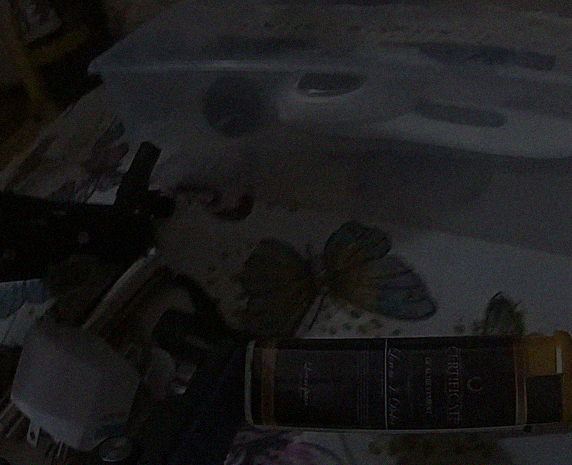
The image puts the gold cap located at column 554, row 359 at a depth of 3.7 inches.
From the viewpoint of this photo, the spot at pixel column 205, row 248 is 8.3 inches away.
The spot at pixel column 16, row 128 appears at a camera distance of 16.0 inches.
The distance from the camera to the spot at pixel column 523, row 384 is 3.7 inches.
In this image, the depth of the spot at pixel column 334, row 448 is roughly 5.4 inches.
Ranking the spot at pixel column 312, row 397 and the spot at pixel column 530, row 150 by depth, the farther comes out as the spot at pixel column 530, row 150.
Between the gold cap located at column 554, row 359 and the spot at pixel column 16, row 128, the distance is 18.3 inches.
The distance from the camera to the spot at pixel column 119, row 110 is 9.0 inches.
